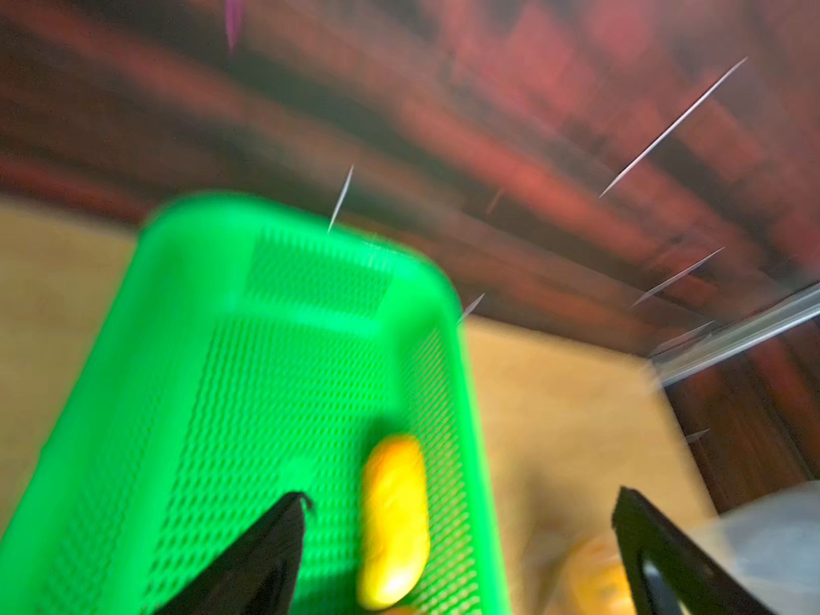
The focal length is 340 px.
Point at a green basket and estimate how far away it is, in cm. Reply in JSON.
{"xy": [279, 347], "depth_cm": 33.6}
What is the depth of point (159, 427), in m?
0.255
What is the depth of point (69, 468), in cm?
16.8
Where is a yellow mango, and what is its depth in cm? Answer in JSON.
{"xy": [392, 483], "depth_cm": 28.9}
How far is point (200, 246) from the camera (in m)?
0.266
